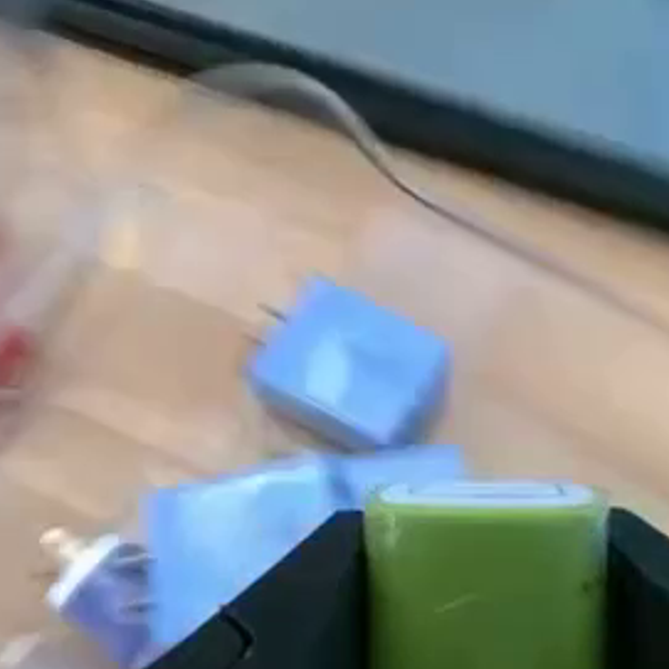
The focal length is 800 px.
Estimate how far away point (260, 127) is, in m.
0.360
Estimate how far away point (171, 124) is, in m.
0.362
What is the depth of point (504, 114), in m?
0.339
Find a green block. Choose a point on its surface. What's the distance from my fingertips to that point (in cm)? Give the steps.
Where the fingertips would meet: pixel (489, 545), depth ≈ 10.9 cm
Green block: pixel (485, 618), depth ≈ 8.6 cm
Ahead = object depth - fingertip depth = 8.6 - 10.9 = -2.3 cm
Right of the fingertips ≈ -0.3 cm
Down from the fingertips ≈ 0.4 cm
Straight-line distance = sqrt(ahead^2 + right^2 + down^2) = sqrt((-2.3)^2 + (-0.3)^2 + 0.4^2) = 2.4 cm
